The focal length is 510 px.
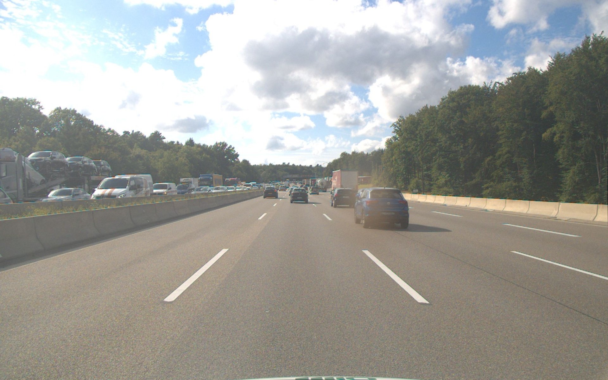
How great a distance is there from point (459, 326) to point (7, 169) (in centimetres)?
2962

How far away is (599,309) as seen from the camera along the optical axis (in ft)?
21.5

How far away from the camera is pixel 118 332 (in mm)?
5581

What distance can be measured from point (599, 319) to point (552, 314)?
0.51 metres

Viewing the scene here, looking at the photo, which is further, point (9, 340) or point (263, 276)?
point (263, 276)

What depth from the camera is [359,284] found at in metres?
8.28

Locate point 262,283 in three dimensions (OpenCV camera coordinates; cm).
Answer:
(-76, 149, 824)

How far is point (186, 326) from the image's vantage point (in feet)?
18.9

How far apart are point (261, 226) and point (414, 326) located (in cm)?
1495

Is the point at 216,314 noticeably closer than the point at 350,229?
Yes

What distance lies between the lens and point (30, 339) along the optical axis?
514 centimetres

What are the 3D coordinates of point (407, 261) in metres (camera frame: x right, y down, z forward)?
(2.10, 1.52, 10.95)

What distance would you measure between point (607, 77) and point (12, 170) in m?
68.0

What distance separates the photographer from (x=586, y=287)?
318 inches

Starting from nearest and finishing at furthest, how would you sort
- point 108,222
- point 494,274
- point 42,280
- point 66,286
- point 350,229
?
1. point 66,286
2. point 42,280
3. point 494,274
4. point 108,222
5. point 350,229

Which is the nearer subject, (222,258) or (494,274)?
(494,274)

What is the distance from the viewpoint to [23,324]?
5.67 meters

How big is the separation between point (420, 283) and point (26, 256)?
27.9 ft

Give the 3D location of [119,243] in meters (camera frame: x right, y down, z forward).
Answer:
(-5.15, 1.48, 13.90)

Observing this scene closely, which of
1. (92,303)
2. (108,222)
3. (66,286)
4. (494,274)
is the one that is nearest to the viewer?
(92,303)

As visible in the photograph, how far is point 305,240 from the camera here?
1501 centimetres

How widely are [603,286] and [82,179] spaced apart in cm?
3887

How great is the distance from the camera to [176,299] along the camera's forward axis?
7033 mm
